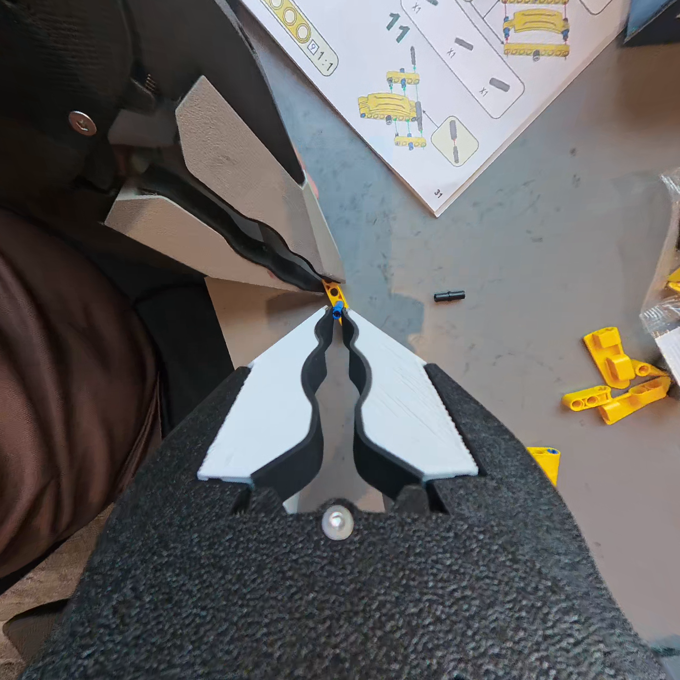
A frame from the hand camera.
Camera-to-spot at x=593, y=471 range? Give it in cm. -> 18.0cm
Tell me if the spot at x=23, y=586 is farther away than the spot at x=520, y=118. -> Yep
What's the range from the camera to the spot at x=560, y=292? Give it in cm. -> 15.8cm
